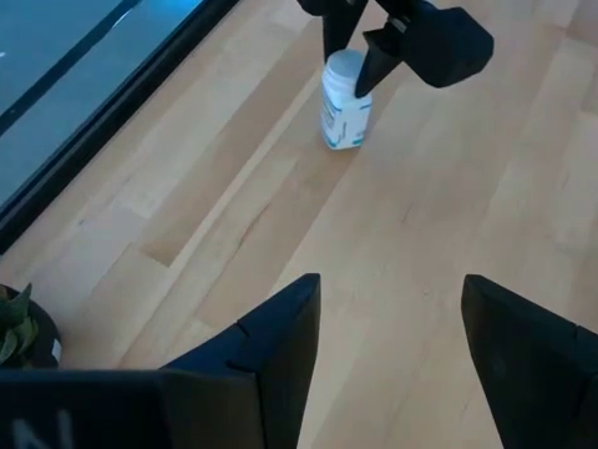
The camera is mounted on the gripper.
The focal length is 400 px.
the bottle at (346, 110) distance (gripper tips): 11.0 in
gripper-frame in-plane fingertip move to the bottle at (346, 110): 0.7 in to the left; 1.2 in up
